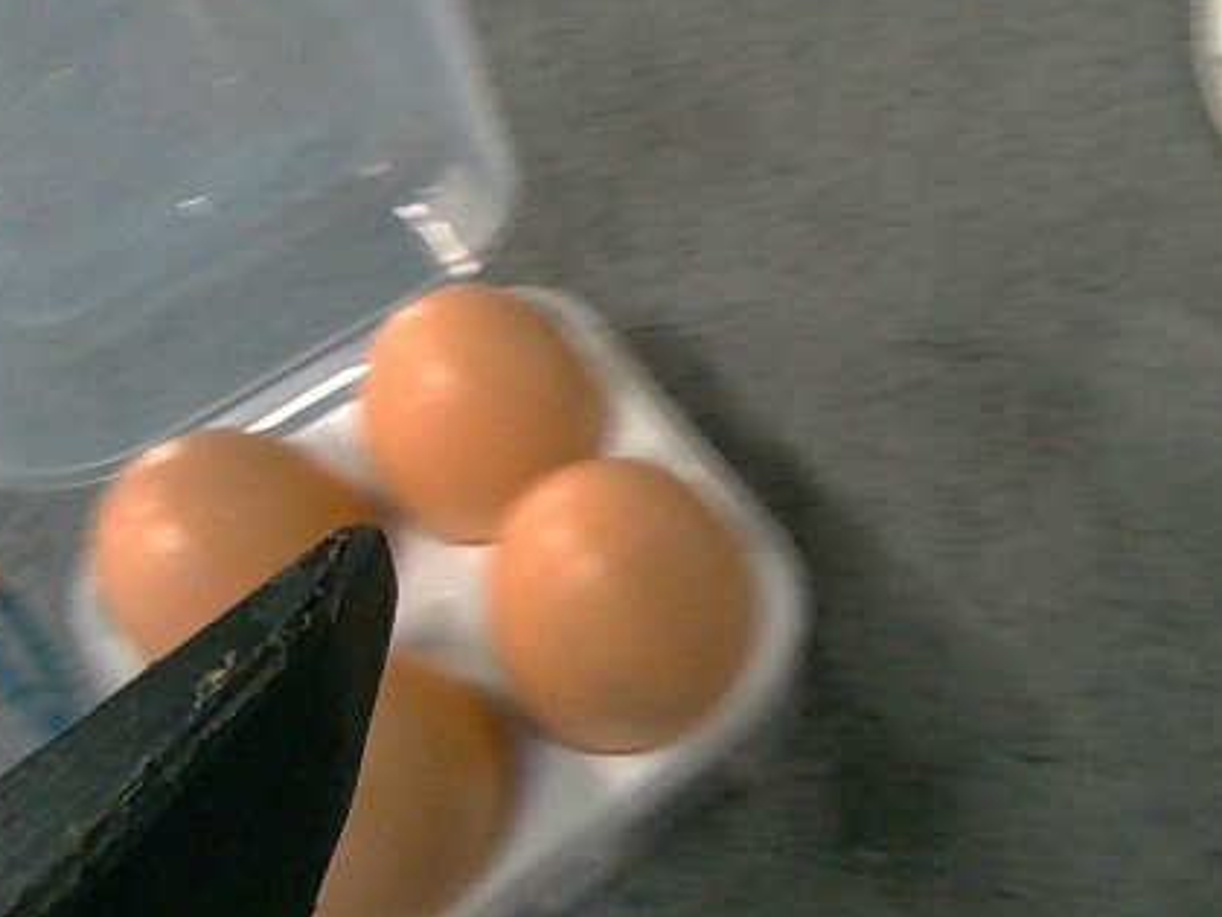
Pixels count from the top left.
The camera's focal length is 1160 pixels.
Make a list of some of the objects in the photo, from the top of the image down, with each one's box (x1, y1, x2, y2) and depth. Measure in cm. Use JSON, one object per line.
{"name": "brown egg", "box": [361, 285, 605, 544], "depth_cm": 19.7}
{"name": "brown egg", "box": [90, 428, 381, 658], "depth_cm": 18.0}
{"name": "brown egg", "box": [486, 460, 754, 754], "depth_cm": 16.8}

